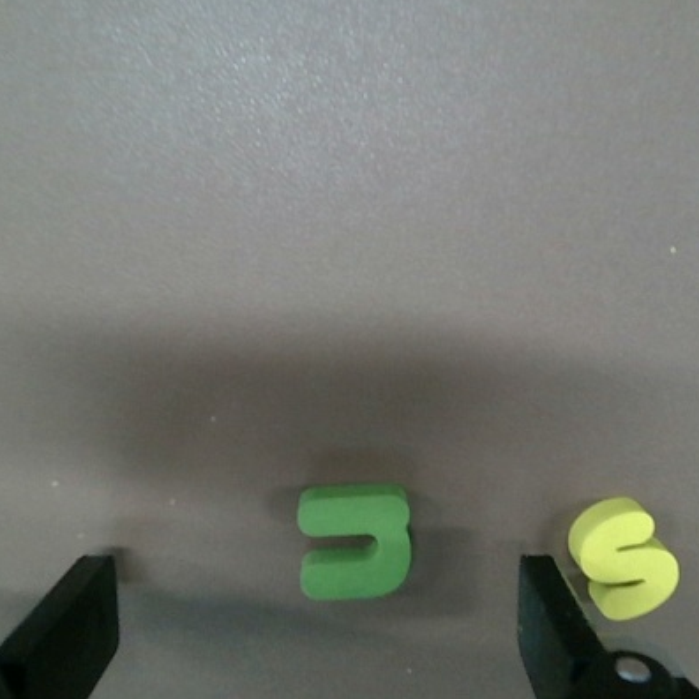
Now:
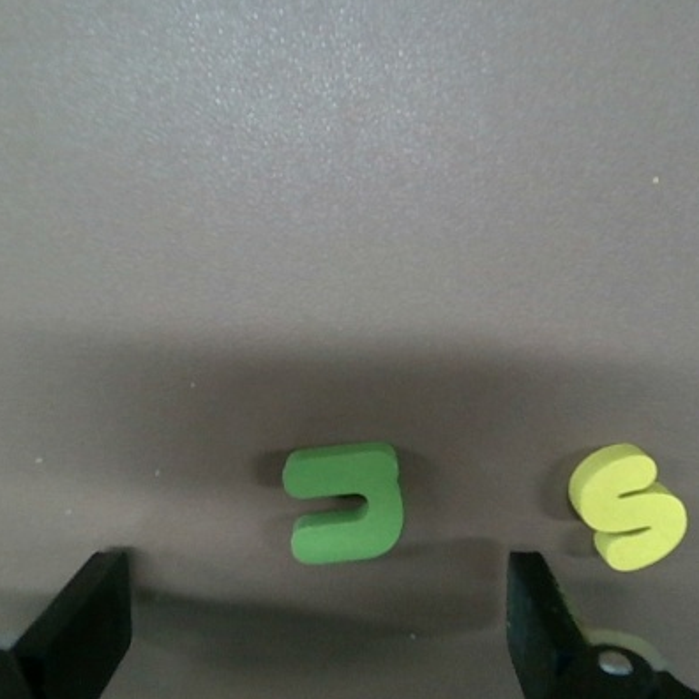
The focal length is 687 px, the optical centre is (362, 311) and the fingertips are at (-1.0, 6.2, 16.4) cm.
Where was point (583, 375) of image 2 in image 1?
[588, 407]
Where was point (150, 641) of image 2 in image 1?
[142, 637]
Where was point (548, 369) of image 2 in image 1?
[554, 394]
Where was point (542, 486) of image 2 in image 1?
[544, 533]
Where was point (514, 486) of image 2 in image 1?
[517, 531]
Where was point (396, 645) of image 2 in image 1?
[396, 676]
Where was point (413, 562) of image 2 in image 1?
[417, 600]
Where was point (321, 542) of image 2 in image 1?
[330, 579]
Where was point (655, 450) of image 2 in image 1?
[653, 507]
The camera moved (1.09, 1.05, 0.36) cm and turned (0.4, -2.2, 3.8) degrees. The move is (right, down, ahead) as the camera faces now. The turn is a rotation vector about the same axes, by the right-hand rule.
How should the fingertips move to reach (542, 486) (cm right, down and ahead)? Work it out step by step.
Same point in image 1: (544, 533)
Lens distortion: small
Corrected for the turn = (544, 533) rotated by (-0.4, 2.2, -3.8) degrees = (588, 527)
Disparity in x = 588 - 542 = 46 px
Pixels from centre = 588 - 362 = 226 px
Depth = (focal length × move right - pixels from centre × move ahead) / disparity = (687 × 1.09 - 226 × 0.36) / 46 = (748.83 - 81.36) / 46 = 667.47 / 46 = 14.5 cm
Right of the camera = (x - centre x) × depth / focal length = (542 - 362) × 14.5 / 687 = 3.8 cm
Down from the camera = (y - centre y) × depth / focal length = (486 - 311) × 14.5 / 687 = 3.7 cm
From the fingertips = (right, down, depth) - fingertips = (3.8, 3.7, 14.5) - (-1.0, 6.2, 16.4) = (4.8, -2.5, -1.9) cm
Between the fingers? no
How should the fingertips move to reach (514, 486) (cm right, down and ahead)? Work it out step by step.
Same point in image 1: (517, 531)
Lens distortion: small
Corrected for the turn = (517, 531) rotated by (-0.4, 2.2, -3.8) degrees = (560, 527)
Disparity in x = 560 - 514 = 46 px
Pixels from centre = 560 - 362 = 198 px
Depth = (focal length × move right - pixels from centre × move ahead) / disparity = (687 × 1.09 - 198 × 0.36) / 46 = (748.83 - 71.28) / 46 = 677.55 / 46 = 14.7 cm
Right of the camera = (x - centre x) × depth / focal length = (514 - 362) × 14.7 / 687 = 3.3 cm
Down from the camera = (y - centre y) × depth / focal length = (486 - 311) × 14.7 / 687 = 3.7 cm
From the fingertips = (right, down, depth) - fingertips = (3.3, 3.7, 14.7) - (-1.0, 6.2, 16.4) = (4.3, -2.5, -1.7) cm
Between the fingers? no
